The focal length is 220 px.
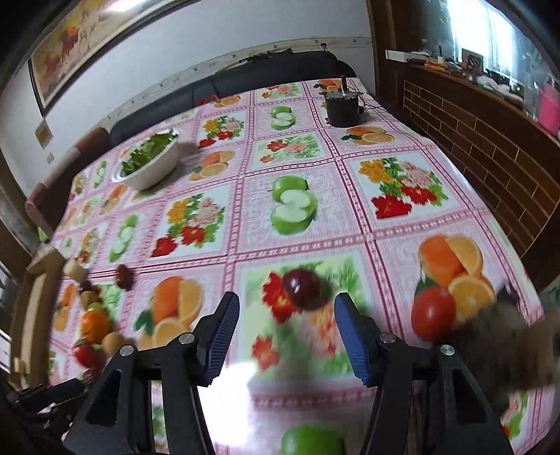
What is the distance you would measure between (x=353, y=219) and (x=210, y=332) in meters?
0.154

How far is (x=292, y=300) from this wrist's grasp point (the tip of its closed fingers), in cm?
1.3

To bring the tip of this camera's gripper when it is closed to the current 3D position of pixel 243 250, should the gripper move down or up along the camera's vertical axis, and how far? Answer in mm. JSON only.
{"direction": "up", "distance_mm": 28}

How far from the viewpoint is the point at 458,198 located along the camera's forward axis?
6.65 inches

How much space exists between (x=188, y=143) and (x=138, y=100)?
5.029 ft

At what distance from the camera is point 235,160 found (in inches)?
11.88

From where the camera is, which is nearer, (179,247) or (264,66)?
(179,247)

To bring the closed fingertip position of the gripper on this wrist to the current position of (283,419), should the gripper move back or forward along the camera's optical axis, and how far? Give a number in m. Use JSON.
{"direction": "back", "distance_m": 0.028}

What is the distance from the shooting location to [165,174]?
31.1 centimetres

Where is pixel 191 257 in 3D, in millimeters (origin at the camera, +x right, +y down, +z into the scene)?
(-94, 16, 201)

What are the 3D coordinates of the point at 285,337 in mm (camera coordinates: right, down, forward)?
(0, 66, 138)

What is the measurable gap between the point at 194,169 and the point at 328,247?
260 millimetres

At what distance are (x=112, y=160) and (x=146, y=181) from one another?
0.893ft

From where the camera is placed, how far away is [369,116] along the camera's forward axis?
327 mm

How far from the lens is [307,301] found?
138 millimetres

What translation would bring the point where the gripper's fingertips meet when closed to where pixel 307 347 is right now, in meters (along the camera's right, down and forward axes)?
(0.013, 0.034, 0.002)

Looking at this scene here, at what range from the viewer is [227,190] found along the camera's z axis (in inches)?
10.01

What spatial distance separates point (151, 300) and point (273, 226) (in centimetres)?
14.3

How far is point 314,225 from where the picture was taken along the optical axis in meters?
0.195

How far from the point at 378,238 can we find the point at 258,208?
12.5 centimetres

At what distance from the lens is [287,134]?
13.00 inches

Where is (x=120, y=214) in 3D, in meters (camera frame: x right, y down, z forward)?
(-0.284, -0.046, 0.289)

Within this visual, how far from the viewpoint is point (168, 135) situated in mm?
289

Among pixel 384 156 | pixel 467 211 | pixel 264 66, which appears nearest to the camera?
pixel 467 211

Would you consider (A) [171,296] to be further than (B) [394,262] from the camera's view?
Yes

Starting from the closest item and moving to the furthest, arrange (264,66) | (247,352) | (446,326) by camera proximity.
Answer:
1. (446,326)
2. (247,352)
3. (264,66)

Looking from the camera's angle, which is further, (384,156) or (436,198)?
(384,156)
